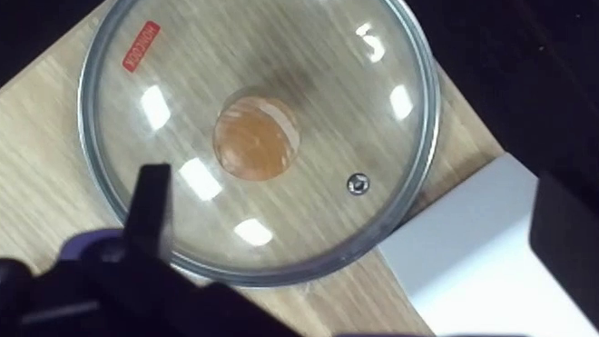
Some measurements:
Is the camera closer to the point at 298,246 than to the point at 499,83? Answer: yes
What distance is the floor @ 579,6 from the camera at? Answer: 119.6 centimeters
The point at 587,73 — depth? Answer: 122.9 centimeters
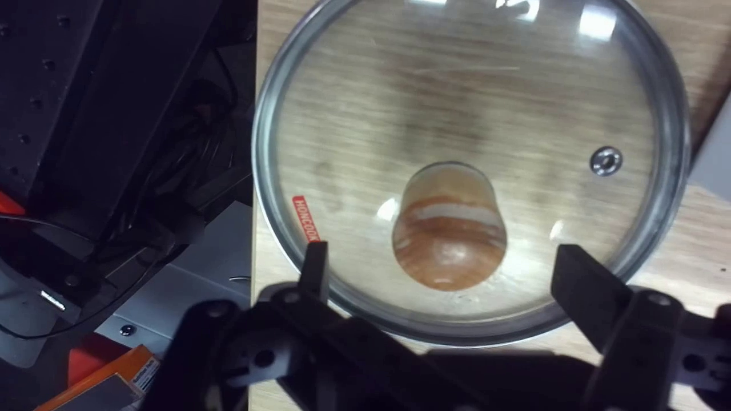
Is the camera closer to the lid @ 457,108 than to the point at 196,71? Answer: yes
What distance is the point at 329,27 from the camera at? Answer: 17.5 centimeters
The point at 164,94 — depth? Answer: 21.6 centimeters
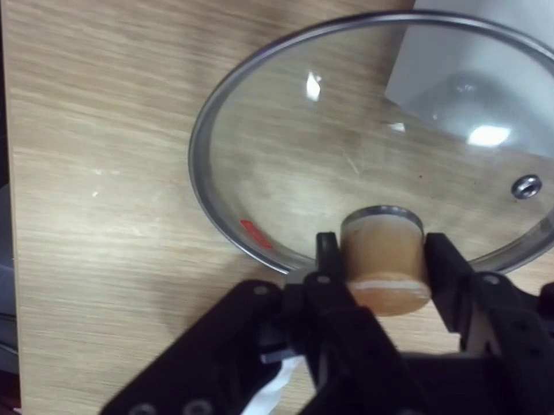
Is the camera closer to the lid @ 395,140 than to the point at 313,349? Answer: no
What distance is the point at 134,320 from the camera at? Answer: 28.3 centimeters
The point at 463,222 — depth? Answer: 22.9 centimeters
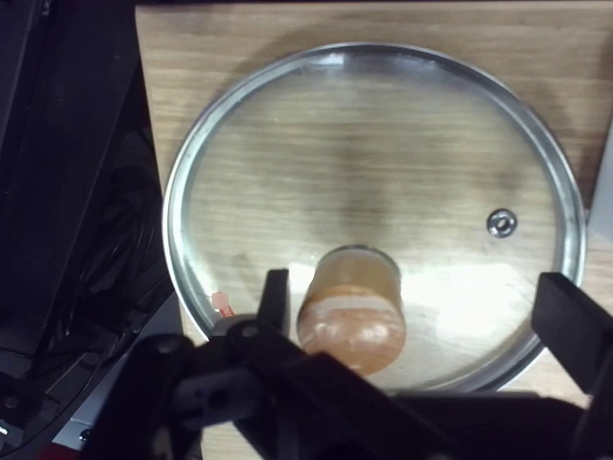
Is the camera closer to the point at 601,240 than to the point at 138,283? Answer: yes
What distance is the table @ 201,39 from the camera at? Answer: 18.8 centimeters
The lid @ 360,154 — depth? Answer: 19.6 centimeters
